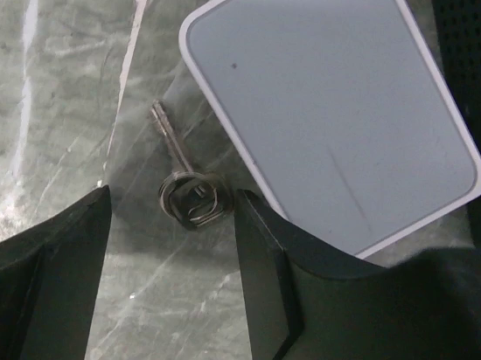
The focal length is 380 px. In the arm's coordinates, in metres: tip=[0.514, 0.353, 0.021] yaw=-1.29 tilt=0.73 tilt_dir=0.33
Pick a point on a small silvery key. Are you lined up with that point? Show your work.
Small silvery key: at (195, 196)
Going straight down, the gripper lands at: (173, 193)
Gap right in the image: about 0.009 m
Gap up in the image: about -0.001 m
Image right, in the arm's axes = (cos(yaw), sin(yaw)) = (cos(-1.29), sin(-1.29)) = (0.277, -0.961)
Image up, in the arm's axes = (-sin(yaw), cos(yaw)) = (0.961, 0.277)
Move = gap right * image right + gap up * image up = 0.009 * (0.277, -0.961) + (-0.001) * (0.961, 0.277) = (0.002, -0.009) m
New position = tip + move = (0.514, 0.353) + (0.002, -0.009) = (0.516, 0.344) m
Length of the move = sqrt(0.002^2 + (-0.009)^2) = 0.009 m
Lined up (within 0.02 m)? 0.009 < 0.02, so yes
